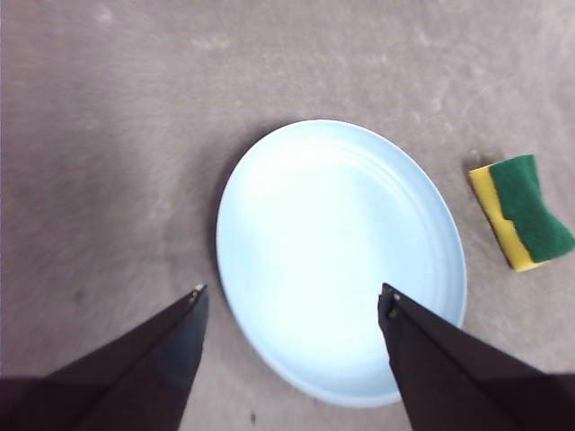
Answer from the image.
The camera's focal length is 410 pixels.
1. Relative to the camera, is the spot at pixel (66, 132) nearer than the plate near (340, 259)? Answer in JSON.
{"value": true}
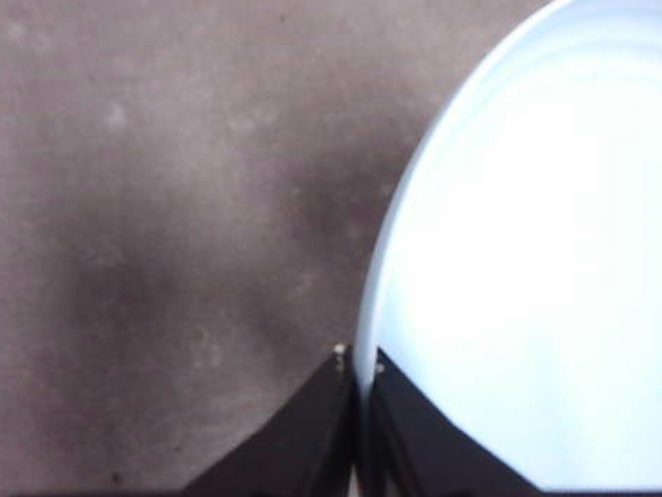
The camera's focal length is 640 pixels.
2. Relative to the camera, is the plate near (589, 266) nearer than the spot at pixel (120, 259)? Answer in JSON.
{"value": true}
